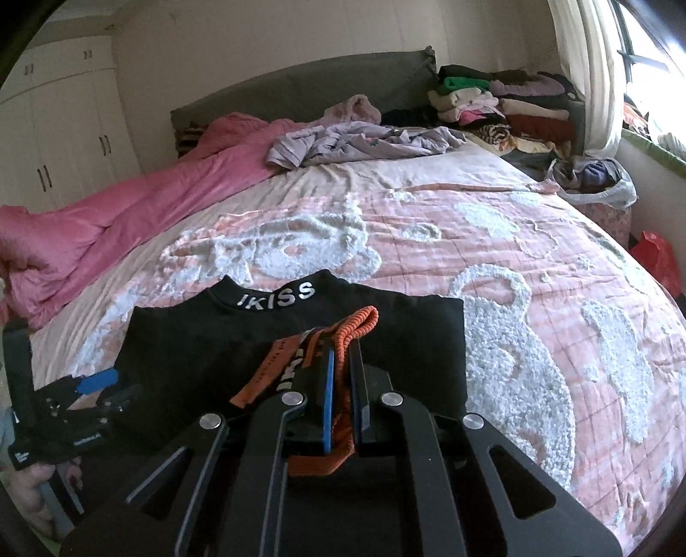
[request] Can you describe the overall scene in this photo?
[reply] A gripper reaches over a bed in a bedroom, holding a piece of orange and black fabric above a dark garment spread on the bed. Bedding lies bunched toward the headboard, and folded clothes are stacked in the far corner. White cupboards stand on the left and a curtained window is on the right.
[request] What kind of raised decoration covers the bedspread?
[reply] Fluffy white textured shapes
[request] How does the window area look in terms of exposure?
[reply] The window is bright and overexposed compared with the rest of the room.
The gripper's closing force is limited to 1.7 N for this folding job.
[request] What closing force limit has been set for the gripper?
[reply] 1.7 N
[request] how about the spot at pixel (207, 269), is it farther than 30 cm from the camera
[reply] Yes
